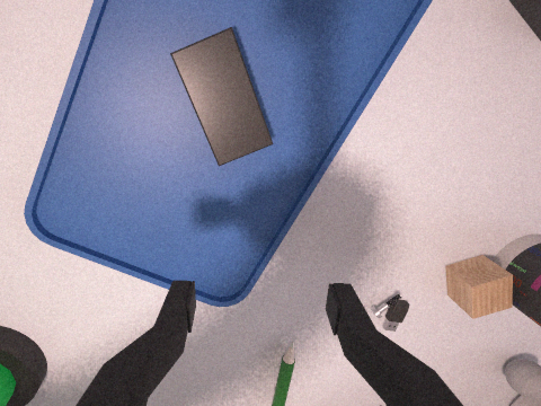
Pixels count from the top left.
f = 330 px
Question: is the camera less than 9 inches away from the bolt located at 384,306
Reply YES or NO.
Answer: NO

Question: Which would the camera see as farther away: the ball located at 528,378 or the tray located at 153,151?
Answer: ball

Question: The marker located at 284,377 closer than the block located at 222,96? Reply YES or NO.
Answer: NO

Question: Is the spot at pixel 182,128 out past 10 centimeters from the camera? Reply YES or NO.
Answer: YES

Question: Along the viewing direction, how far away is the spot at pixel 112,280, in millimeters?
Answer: 276

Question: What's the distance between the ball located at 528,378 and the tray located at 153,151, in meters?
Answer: 0.428

